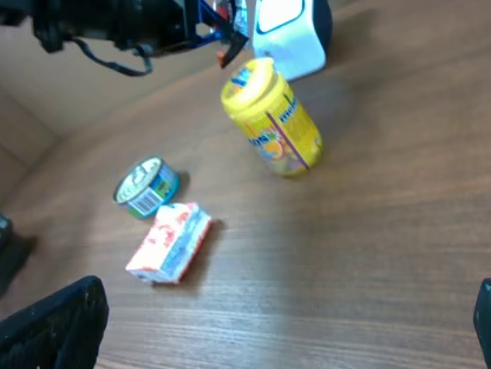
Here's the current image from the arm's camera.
- the can at (262, 104) breadth: 5.2 cm
- true length of the can at (262, 104): 10.3 cm
